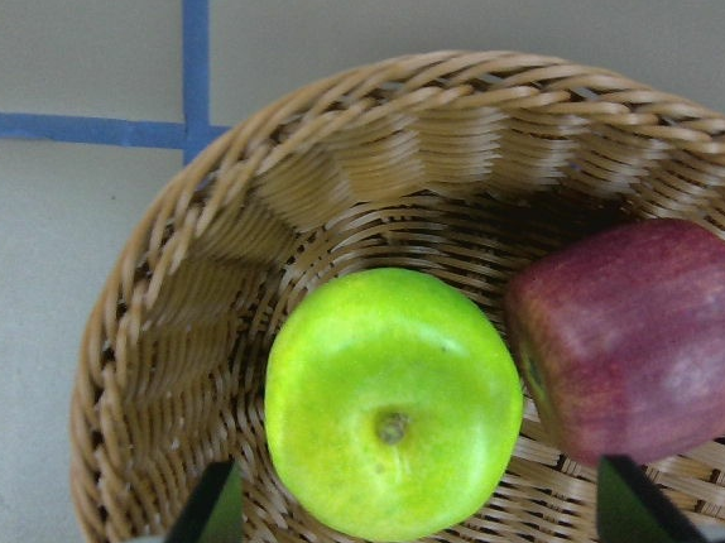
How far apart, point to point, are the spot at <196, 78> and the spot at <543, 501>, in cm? 22.1
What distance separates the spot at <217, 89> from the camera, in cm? 22.5
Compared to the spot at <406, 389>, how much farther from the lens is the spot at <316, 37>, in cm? 6.2
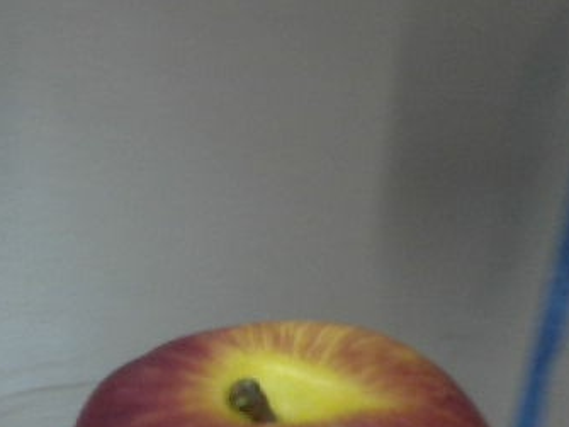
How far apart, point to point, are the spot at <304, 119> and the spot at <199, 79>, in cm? 3.8
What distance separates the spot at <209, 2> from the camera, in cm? 26.2
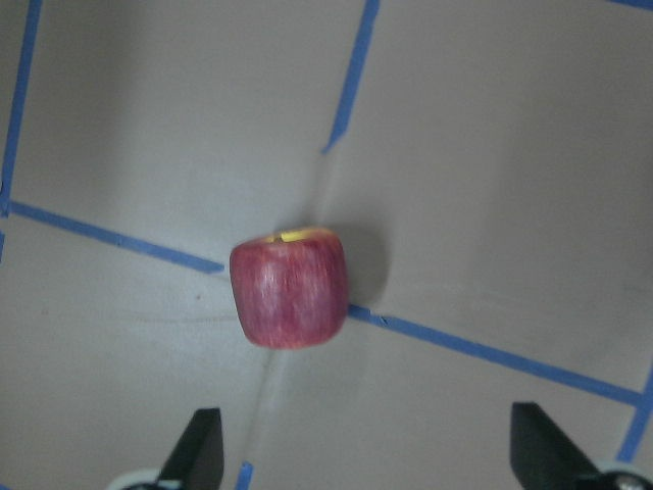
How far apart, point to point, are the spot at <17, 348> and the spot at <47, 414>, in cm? 5.3
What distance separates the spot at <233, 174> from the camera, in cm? 31.3
